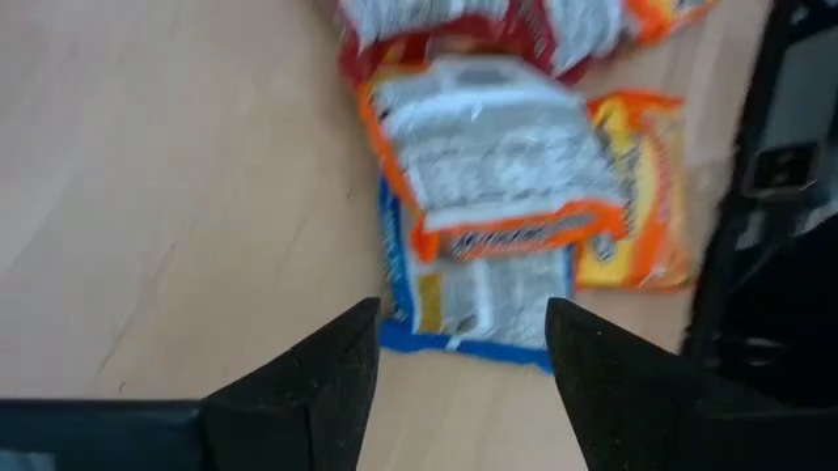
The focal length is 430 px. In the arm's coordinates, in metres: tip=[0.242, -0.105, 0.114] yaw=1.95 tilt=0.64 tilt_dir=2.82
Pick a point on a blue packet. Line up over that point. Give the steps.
Blue packet: at (469, 305)
Spot straight below the gripper: (340, 304)
Gap right in the image ≈ 0.056 m
Gap up in the image ≈ -0.001 m
Image right, in the arm's axes = (cos(yaw), sin(yaw)) = (cos(1.95), sin(1.95)) = (-0.370, 0.929)
Image up, in the arm's axes = (-sin(yaw), cos(yaw)) = (-0.929, -0.370)
Move = gap right × image right + gap up × image up = 0.056 × (-0.370, 0.929) + (-0.001) × (-0.929, -0.370) = (-0.020, 0.052) m
New position = tip + move = (0.242, -0.105) + (-0.020, 0.052) = (0.222, -0.053) m
Distance to move = √((-0.020)² + 0.052²) = 0.056 m
Lined up before the move (within 0.02 m)? 0.056 ≥ 0.02, so no
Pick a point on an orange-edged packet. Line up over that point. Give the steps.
Orange-edged packet: at (642, 262)
Spot straight below the gripper: (340, 304)
Gap right in the image ≈ 0.192 m
Gap up in the image ≈ 0.025 m
Image right, in the arm's axes = (cos(yaw), sin(yaw)) = (cos(1.95), sin(1.95)) = (-0.370, 0.929)
Image up, in the arm's axes = (-sin(yaw), cos(yaw)) = (-0.929, -0.370)
Move = gap right × image right + gap up × image up = 0.192 × (-0.370, 0.929) + 0.025 × (-0.929, -0.370) = (-0.094, 0.169) m
New position = tip + move = (0.242, -0.105) + (-0.094, 0.169) = (0.148, 0.064) m
Distance to move = √((-0.094)² + 0.169²) = 0.193 m
Lined up before the move (within 0.02 m)? 0.193 ≥ 0.02, so no
